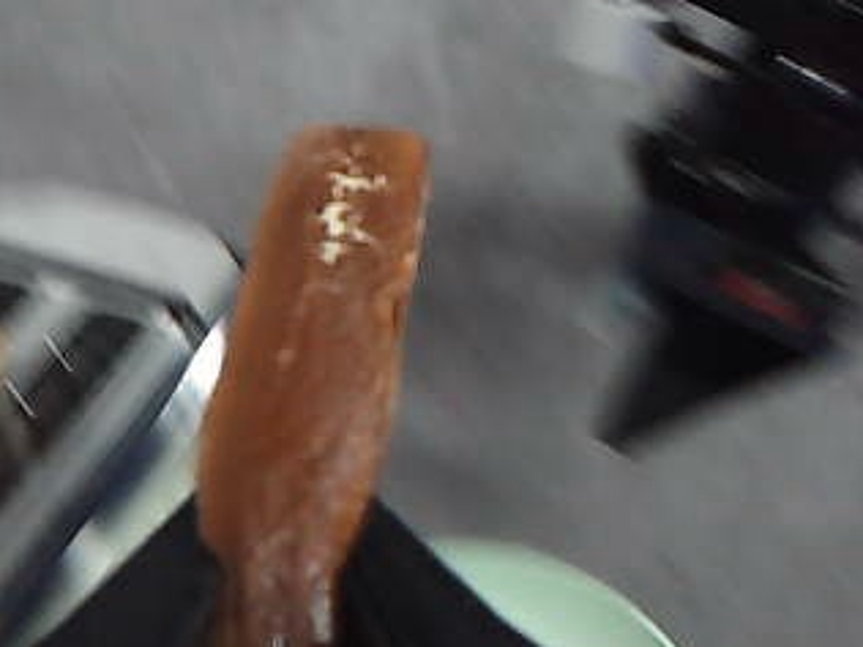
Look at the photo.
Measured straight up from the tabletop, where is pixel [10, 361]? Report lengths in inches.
7.0 inches

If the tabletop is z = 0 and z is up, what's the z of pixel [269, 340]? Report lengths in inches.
17.0 inches

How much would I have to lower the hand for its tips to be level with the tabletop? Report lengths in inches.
16.0 inches

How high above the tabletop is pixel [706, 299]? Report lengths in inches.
9.5 inches

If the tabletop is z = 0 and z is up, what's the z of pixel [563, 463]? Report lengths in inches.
0.0 inches

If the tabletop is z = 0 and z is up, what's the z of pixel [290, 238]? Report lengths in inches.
17.1 inches

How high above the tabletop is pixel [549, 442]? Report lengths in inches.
0.0 inches

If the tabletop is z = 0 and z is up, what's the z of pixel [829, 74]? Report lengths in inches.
11.8 inches

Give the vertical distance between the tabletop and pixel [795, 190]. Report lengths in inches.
10.6 inches

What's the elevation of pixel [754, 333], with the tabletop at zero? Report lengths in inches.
9.3 inches

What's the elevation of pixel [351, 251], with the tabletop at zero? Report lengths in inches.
17.1 inches

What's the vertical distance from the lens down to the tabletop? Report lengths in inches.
20.2 inches

